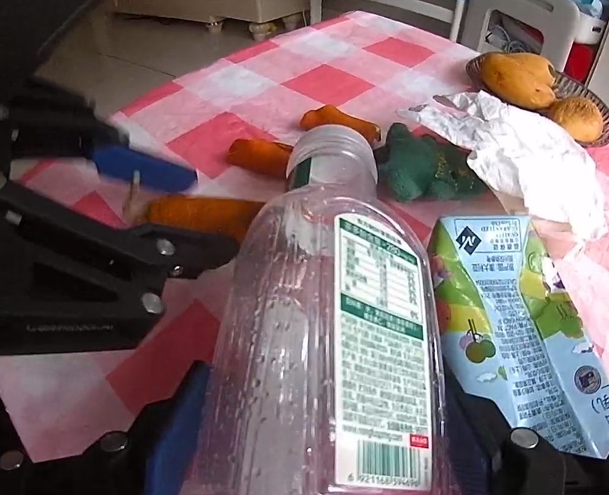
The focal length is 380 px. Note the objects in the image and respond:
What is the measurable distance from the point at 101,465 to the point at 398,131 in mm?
213

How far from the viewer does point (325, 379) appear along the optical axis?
8.6 centimetres

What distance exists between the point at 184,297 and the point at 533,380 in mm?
151

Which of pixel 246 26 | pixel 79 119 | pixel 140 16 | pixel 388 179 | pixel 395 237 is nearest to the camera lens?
pixel 395 237

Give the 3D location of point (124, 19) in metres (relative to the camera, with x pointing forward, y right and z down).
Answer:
(1.902, -1.158, -1.472)

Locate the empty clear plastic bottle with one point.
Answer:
(325,350)

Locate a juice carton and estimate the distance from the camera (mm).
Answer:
[515, 326], 115 mm

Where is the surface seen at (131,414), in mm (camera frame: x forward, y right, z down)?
(136, -73, 69)

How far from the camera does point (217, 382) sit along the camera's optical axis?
0.095m

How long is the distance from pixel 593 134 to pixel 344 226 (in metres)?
0.272

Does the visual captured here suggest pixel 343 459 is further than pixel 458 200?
No

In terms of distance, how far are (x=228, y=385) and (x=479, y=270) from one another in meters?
0.096

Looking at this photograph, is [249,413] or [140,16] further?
[140,16]

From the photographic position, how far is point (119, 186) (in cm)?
22.2

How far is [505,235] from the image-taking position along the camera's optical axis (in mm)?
132

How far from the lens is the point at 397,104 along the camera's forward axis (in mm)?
279

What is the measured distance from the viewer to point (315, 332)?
0.307 feet

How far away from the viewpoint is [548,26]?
2.346ft

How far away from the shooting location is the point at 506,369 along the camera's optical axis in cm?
10.5
